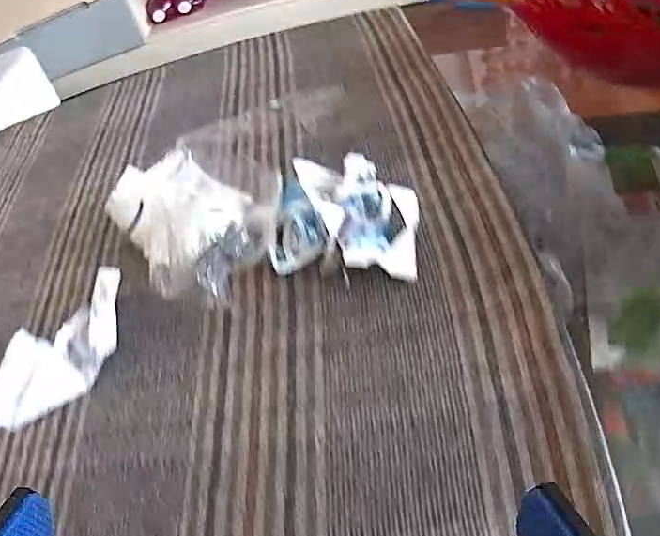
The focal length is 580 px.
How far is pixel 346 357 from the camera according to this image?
25.3 cm

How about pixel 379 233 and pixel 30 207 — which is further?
pixel 30 207

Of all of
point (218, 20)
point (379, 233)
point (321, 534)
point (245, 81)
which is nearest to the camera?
point (321, 534)

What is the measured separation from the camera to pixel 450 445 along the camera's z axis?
0.21 meters

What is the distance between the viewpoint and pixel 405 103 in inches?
15.02

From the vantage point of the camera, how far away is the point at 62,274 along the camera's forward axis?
34.4 cm

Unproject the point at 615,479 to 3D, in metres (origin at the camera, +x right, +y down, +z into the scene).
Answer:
(0.107, 0.074, 0.185)

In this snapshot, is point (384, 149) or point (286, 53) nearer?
point (384, 149)

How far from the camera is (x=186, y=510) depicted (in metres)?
0.22

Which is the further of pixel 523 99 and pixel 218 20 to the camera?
pixel 218 20

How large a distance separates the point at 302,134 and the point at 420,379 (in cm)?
20.6

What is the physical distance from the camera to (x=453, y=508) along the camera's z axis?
0.643 ft

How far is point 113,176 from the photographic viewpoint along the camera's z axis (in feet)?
1.34

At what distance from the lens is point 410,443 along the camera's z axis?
218 millimetres

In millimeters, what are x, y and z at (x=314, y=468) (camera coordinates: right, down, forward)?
(-5, 79, 220)

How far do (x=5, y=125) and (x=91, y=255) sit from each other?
1139 millimetres

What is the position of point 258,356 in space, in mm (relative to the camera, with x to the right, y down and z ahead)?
(-33, 41, 265)

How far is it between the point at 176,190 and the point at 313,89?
0.520 feet

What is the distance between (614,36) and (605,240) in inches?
6.00

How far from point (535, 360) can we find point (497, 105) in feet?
1.09

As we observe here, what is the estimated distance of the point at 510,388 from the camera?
0.22 metres

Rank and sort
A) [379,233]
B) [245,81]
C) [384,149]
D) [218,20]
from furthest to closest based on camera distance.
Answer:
1. [218,20]
2. [245,81]
3. [384,149]
4. [379,233]

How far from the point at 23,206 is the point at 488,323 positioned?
36.7cm
